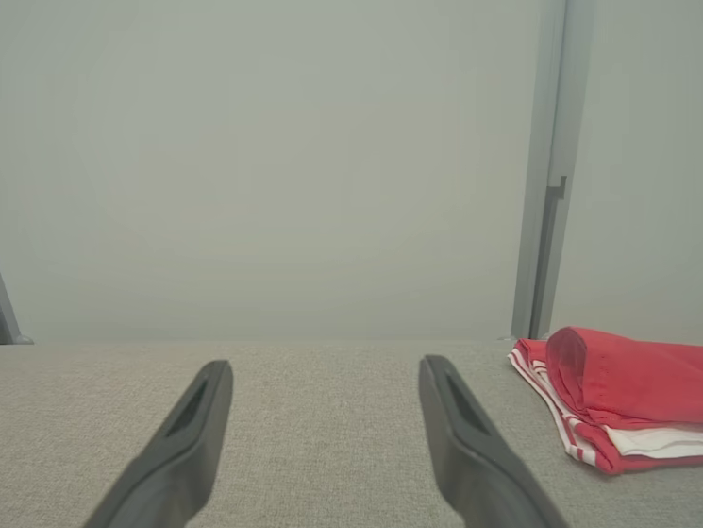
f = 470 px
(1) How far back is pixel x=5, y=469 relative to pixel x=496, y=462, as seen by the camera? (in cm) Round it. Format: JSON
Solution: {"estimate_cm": 22}
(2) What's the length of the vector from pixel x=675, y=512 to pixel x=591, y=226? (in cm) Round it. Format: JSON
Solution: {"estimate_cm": 58}
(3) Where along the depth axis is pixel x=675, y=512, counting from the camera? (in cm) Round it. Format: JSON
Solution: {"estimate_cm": 26}
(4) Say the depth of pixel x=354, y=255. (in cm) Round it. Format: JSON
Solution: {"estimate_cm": 81}
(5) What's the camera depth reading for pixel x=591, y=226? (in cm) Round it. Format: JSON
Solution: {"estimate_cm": 78}
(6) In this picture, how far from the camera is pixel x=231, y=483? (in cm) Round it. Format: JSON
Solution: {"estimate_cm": 28}
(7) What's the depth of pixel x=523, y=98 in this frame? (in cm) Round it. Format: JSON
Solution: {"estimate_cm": 73}
